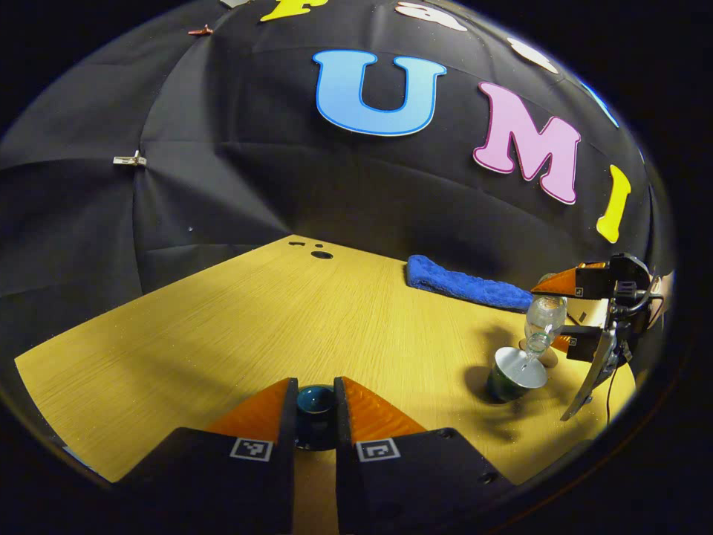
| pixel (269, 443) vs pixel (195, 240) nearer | pixel (269, 443) |
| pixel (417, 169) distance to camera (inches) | 20.6 |
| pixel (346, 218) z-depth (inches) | 24.6 |
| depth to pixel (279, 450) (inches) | 2.3 |
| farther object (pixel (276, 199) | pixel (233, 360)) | pixel (276, 199) |
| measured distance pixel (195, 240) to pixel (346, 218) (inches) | 17.5 |
